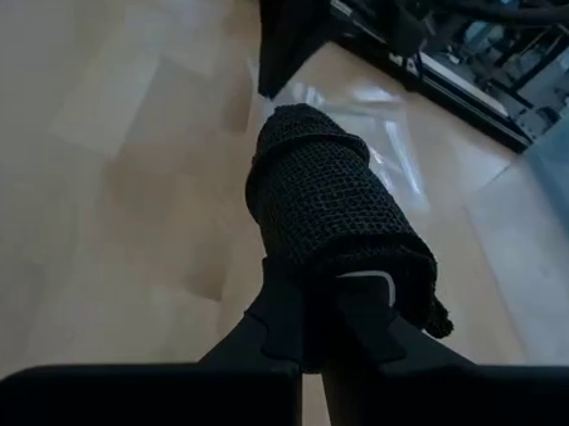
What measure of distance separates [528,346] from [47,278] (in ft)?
1.277

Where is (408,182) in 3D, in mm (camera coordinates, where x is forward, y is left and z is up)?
(439, -131, 32)

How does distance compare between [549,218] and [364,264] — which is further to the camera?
[549,218]

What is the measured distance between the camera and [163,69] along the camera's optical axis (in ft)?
1.096

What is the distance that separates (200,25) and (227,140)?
16.1cm

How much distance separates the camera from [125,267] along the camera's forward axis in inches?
8.53

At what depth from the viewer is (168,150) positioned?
0.934 ft

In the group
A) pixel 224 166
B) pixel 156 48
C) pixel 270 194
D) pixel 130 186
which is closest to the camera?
pixel 270 194

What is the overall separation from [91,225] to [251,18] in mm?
353

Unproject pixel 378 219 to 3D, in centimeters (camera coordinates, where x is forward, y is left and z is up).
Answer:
(9.9, -2.2, -0.2)

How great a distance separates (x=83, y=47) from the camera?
30.0cm

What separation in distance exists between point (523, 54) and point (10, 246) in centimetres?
487.6

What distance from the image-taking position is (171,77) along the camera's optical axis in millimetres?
335

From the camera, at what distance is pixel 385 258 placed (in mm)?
94

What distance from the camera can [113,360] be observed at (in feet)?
0.613

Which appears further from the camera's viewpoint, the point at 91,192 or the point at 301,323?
the point at 91,192

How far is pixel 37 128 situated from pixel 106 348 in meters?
0.140

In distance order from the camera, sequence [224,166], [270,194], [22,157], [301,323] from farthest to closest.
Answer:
[224,166]
[22,157]
[270,194]
[301,323]

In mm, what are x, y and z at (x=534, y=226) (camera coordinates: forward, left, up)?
(398, -238, -13)

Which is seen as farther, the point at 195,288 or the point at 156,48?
the point at 156,48

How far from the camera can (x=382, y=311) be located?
77 mm

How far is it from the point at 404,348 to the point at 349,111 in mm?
427

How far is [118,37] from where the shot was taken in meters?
0.329
